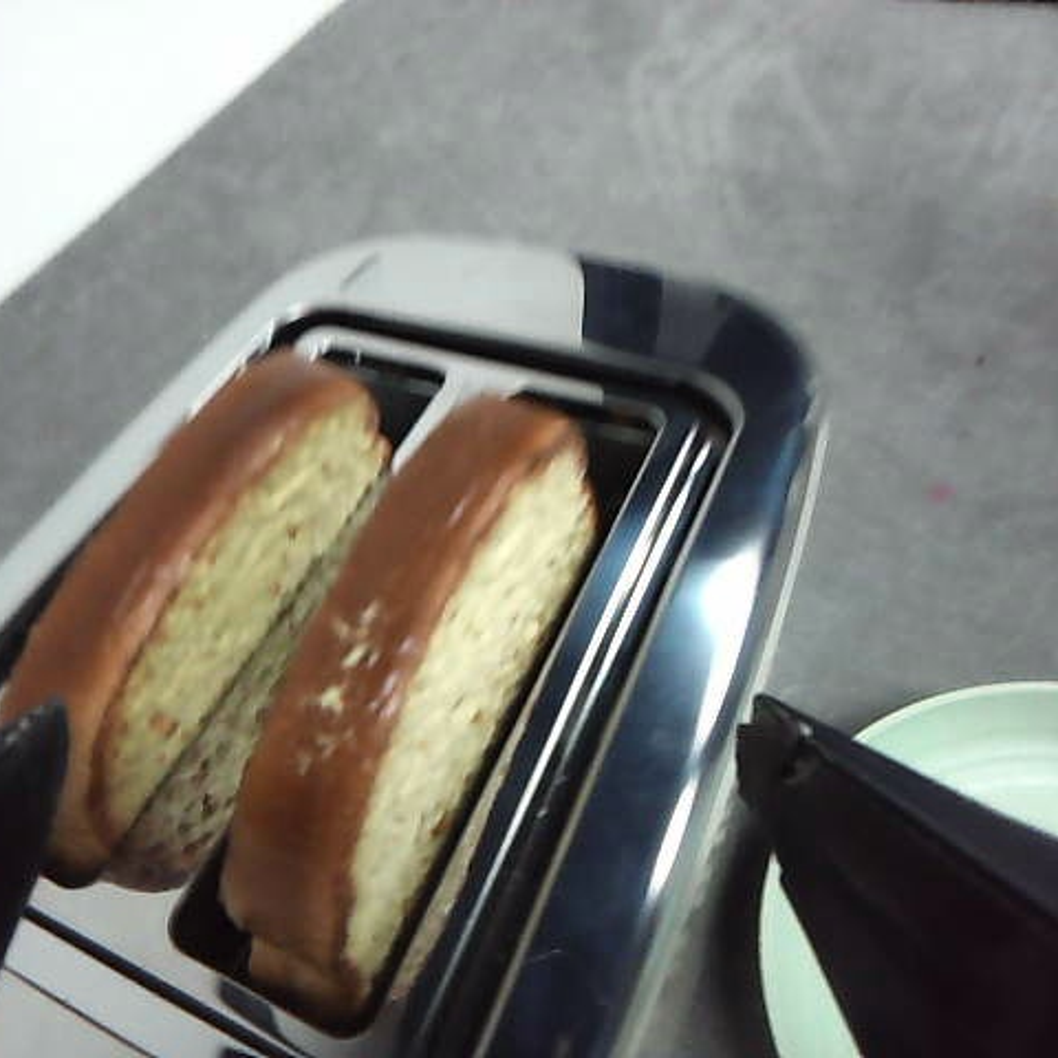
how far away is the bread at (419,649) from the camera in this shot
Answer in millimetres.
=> 142
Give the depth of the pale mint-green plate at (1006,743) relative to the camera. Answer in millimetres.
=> 334
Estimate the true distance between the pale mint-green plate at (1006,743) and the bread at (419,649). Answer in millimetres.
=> 280
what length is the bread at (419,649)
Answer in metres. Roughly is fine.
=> 0.10
